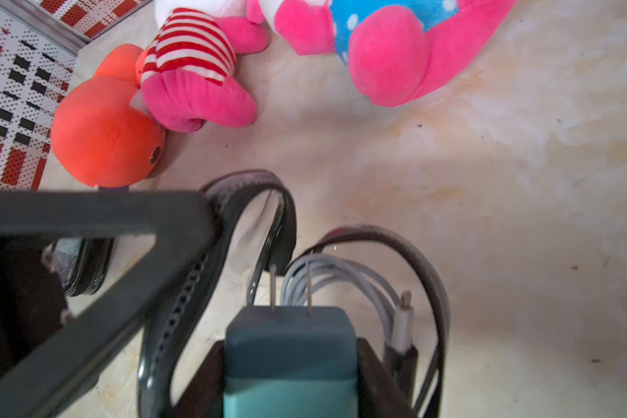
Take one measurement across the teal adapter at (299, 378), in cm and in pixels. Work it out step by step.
Actual span ~ 3.9 cm
Opposite edges: (224, 378), (356, 378)
Span in pixels = 356 - 224 = 132 px
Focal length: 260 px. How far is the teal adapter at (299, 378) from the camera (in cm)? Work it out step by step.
Depth = focal length * actual span / span in pixels = 260 * 3.9 / 132 = 7.7 cm
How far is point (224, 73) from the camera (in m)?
0.242
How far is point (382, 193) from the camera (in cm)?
19.1
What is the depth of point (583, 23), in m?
0.157
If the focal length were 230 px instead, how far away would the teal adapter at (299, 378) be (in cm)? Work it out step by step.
Depth = focal length * actual span / span in pixels = 230 * 3.9 / 132 = 6.8 cm
